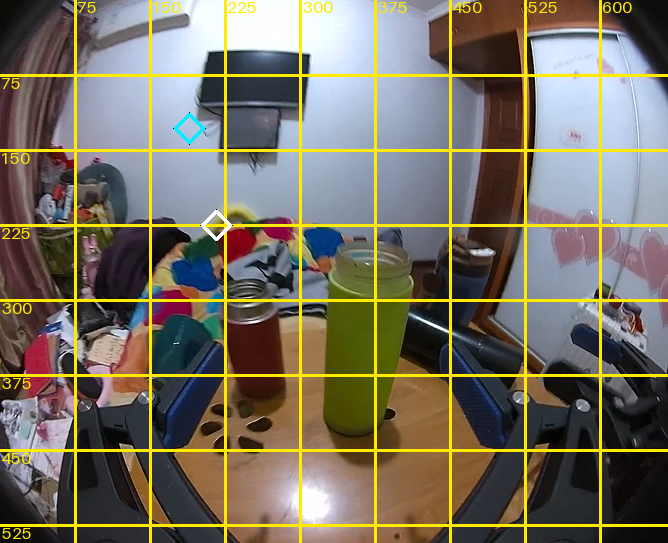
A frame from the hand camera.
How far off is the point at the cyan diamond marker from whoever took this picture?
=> 138.1 cm
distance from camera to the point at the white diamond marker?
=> 172.4 cm
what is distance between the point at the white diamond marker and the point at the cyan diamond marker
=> 76.2 cm
